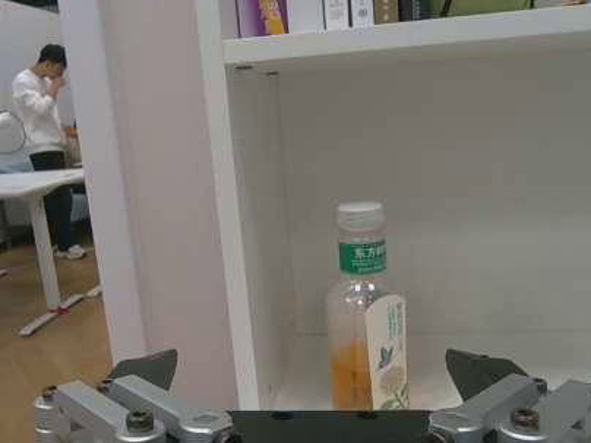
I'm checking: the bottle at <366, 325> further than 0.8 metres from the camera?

No

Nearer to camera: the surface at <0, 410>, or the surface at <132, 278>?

The surface at <132, 278>

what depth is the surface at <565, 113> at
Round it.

0.64 metres

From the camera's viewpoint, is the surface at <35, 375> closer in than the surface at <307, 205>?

No

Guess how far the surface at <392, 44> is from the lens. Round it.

0.43 metres

